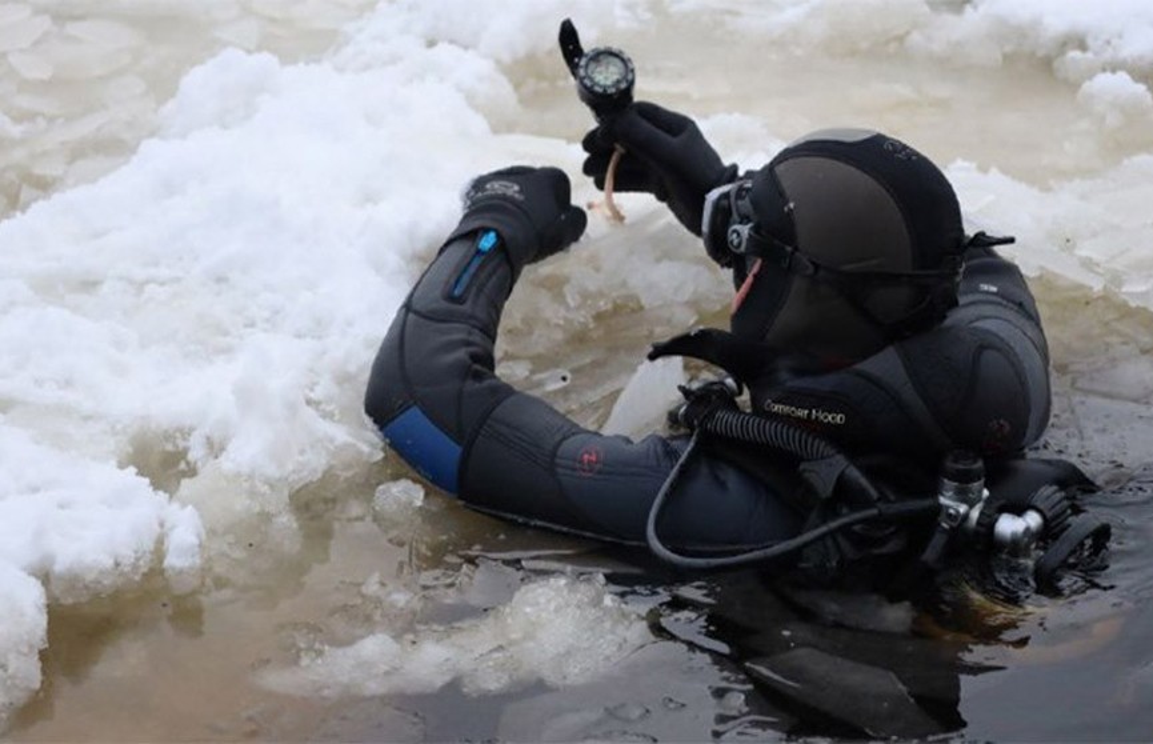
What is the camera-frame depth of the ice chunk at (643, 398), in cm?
350.2
